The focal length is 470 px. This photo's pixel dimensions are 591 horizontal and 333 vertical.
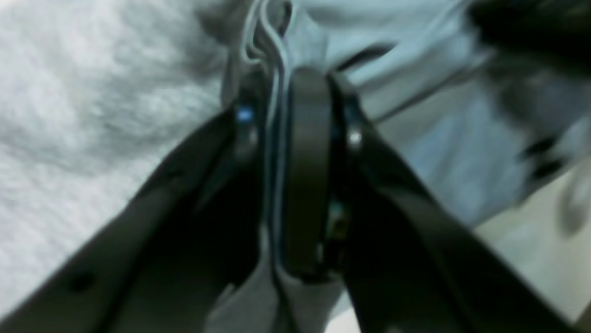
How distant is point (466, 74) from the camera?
0.275 meters

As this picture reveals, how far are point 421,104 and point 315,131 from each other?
181mm

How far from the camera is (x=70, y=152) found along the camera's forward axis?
21.3cm

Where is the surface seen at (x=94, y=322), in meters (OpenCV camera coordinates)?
(-0.024, 0.018, 0.057)

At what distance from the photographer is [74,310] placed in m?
0.059

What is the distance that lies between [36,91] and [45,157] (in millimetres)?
30

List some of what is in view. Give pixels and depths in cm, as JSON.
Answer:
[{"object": "T-shirt", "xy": [24, 114], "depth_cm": 20.7}]

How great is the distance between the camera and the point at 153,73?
0.682ft

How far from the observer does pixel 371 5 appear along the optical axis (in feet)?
0.847

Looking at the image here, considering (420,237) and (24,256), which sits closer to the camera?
(420,237)

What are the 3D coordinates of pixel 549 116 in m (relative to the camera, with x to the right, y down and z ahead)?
(0.160, -0.032, 0.291)

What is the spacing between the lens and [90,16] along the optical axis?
0.206 metres

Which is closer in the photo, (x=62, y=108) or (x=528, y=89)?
(x=62, y=108)

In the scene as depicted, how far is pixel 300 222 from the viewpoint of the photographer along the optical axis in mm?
99

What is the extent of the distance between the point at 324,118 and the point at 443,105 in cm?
19.2

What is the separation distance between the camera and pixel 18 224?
20.9 centimetres

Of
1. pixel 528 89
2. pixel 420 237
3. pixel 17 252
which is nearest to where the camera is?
pixel 420 237

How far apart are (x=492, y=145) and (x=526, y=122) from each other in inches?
1.19
